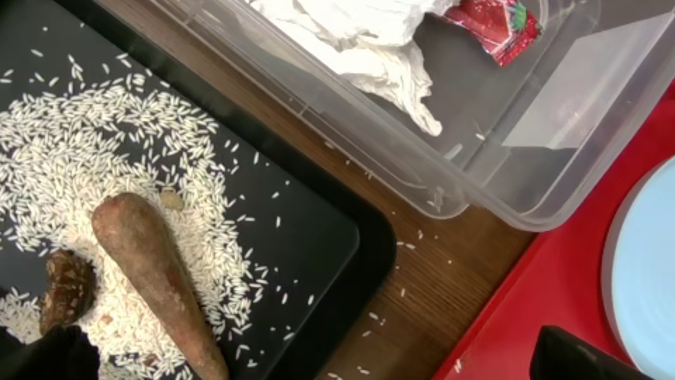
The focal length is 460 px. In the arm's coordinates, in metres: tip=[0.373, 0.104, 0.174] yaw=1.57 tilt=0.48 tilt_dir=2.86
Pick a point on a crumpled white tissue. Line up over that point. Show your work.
Crumpled white tissue: pixel (342, 4)
Going straight down, the gripper lands at: (269, 244)
Gap right in the image: about 0.038 m
Gap up in the image: about 0.135 m
Image right, in the arm's axes = (cos(yaw), sin(yaw)) = (cos(1.57), sin(1.57)) = (0.001, 1.000)
Image up, in the arm's axes = (-sin(yaw), cos(yaw)) = (-1.000, 0.001)
Move = gap right * image right + gap up * image up = 0.038 * (0.001, 1.000) + 0.135 * (-1.000, 0.001) = (-0.135, 0.038) m
Target = tip + move = (0.373, 0.104) + (-0.135, 0.038) = (0.238, 0.142) m
Length of the move = sqrt((-0.135)^2 + 0.038^2) = 0.140 m
Lined up to begin with (within 0.02 m)? 0.140 >= 0.02, so no
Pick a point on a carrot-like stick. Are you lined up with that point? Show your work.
Carrot-like stick: pixel (168, 285)
Going straight down, the gripper lands at: (269, 244)
Gap right in the image: about -0.054 m
Gap up in the image: about -0.018 m
Image right, in the arm's axes = (cos(yaw), sin(yaw)) = (cos(1.57), sin(1.57)) = (0.001, 1.000)
Image up, in the arm's axes = (-sin(yaw), cos(yaw)) = (-1.000, 0.001)
Move = gap right * image right + gap up * image up = -0.054 * (0.001, 1.000) + (-0.018) * (-1.000, 0.001) = (0.018, -0.054) m
Target = tip + move = (0.373, 0.104) + (0.018, -0.054) = (0.391, 0.050) m
Length of the move = sqrt(0.018^2 + (-0.054)^2) = 0.057 m
Lined up (within 0.02 m)? 0.057 >= 0.02, so no
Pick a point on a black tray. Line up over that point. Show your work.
Black tray: pixel (328, 238)
Going straight down, the gripper lands at: (269, 244)
Gap right in the image: about 0.036 m
Gap up in the image: about 0.003 m
Image right, in the arm's axes = (cos(yaw), sin(yaw)) = (cos(1.57), sin(1.57)) = (0.001, 1.000)
Image up, in the arm's axes = (-sin(yaw), cos(yaw)) = (-1.000, 0.001)
Move = gap right * image right + gap up * image up = 0.036 * (0.001, 1.000) + 0.003 * (-1.000, 0.001) = (-0.003, 0.036) m
Target = tip + move = (0.373, 0.104) + (-0.003, 0.036) = (0.370, 0.140) m
Length of the move = sqrt((-0.003)^2 + 0.036^2) = 0.036 m
Lined up to begin with (within 0.02 m)? 0.036 >= 0.02, so no
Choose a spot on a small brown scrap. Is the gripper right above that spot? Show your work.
Small brown scrap: pixel (68, 285)
Going straight down, the gripper lands at: (269, 244)
Gap right in the image: about -0.106 m
Gap up in the image: about -0.018 m
Image right, in the arm's axes = (cos(yaw), sin(yaw)) = (cos(1.57), sin(1.57)) = (0.001, 1.000)
Image up, in the arm's axes = (-sin(yaw), cos(yaw)) = (-1.000, 0.001)
Move = gap right * image right + gap up * image up = -0.106 * (0.001, 1.000) + (-0.018) * (-1.000, 0.001) = (0.018, -0.106) m
Target = tip + move = (0.373, 0.104) + (0.018, -0.106) = (0.391, -0.002) m
Length of the move = sqrt(0.018^2 + (-0.106)^2) = 0.108 m
Lined up (within 0.02 m)? 0.108 >= 0.02, so no
